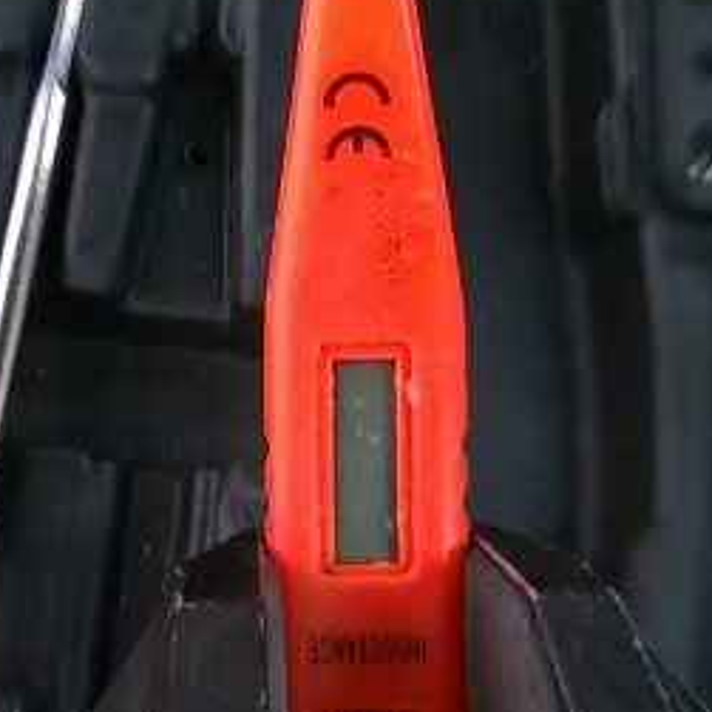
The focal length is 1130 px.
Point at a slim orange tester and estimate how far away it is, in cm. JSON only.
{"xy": [367, 435], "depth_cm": 9.1}
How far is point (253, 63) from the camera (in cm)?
14.8
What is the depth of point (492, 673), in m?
0.084
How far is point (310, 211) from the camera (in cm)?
9.2
